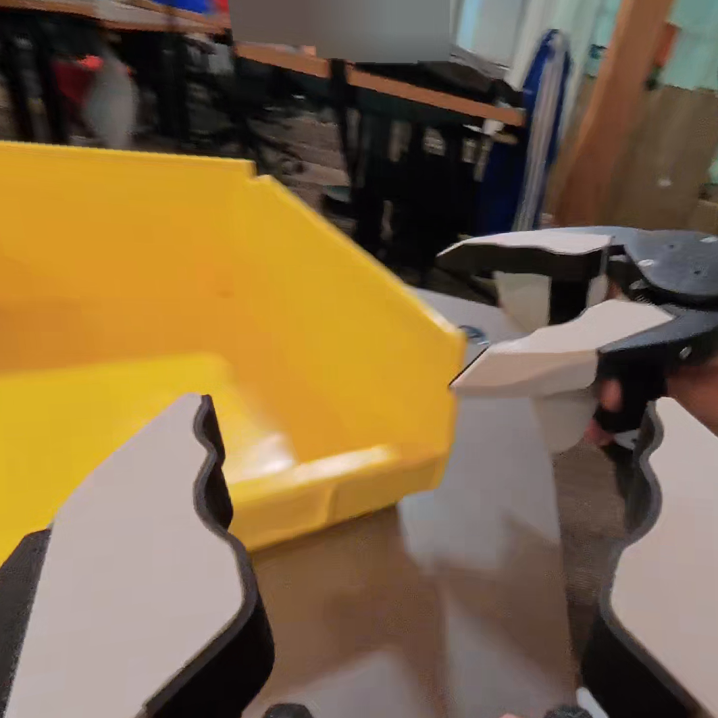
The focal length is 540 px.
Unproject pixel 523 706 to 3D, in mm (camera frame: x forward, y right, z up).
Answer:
(193, 66, -140)

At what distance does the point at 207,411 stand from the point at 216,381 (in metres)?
0.25

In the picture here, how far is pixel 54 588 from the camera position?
0.258 ft

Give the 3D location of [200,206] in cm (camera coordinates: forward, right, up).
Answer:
(44.2, -11.1, 10.6)

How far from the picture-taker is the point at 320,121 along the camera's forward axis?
500.6 cm

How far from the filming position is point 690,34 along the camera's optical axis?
16.346 feet

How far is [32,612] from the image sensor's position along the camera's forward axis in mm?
75

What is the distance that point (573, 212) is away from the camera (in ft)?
8.56

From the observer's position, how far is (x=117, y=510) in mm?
93

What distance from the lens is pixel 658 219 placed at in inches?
154.20

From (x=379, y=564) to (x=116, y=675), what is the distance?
0.20m

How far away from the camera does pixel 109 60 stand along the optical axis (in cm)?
291.2

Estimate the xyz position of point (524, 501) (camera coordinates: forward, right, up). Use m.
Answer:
(0.300, 0.098, -0.085)

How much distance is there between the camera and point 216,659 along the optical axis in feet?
0.21
